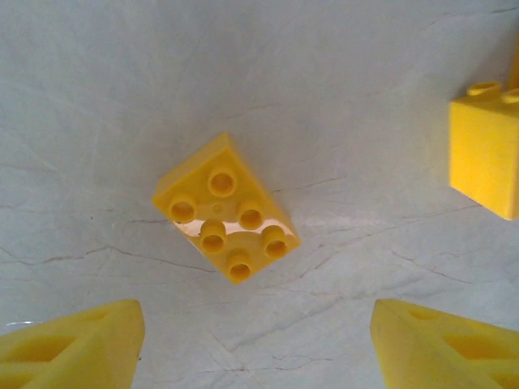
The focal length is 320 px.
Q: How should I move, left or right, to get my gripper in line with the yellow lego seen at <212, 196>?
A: The answer is left.
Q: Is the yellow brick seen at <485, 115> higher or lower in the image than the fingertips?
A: In the image, the yellow brick seen at <485, 115> appears higher than the fingertips.
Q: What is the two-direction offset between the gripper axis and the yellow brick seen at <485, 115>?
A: Shift 7.7 centimeters right and 5.0 centimeters up.
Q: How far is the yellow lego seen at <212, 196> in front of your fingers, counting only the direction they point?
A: Around 2.8 centimeters to go.
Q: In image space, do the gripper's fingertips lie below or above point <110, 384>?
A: The gripper's fingertips appear above point <110, 384> in the photo.
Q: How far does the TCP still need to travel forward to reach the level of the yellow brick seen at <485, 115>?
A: 4.0 centimeters from the fingertips.
